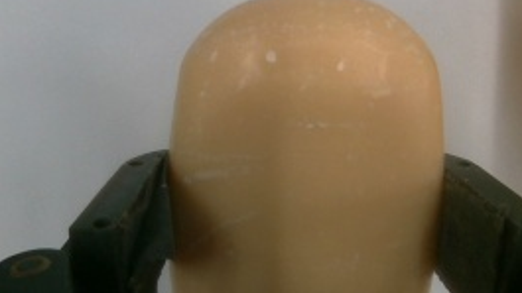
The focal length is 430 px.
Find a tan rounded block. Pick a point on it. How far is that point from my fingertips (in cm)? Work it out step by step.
Where the fingertips would meet: pixel (289, 176), depth: about 11.2 cm
Tan rounded block: pixel (306, 146), depth: about 7.1 cm
Ahead = object depth - fingertip depth = 7.1 - 11.2 = -4.1 cm
Right of the fingertips: about 0.0 cm
Down from the fingertips: about -0.7 cm
Total distance = sqrt(ahead^2 + right^2 + down^2) = sqrt((-4.1)^2 + 0.0^2 + (-0.7)^2) = 4.2 cm
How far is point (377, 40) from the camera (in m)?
0.072
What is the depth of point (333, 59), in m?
0.070
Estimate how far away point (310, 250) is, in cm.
7.5
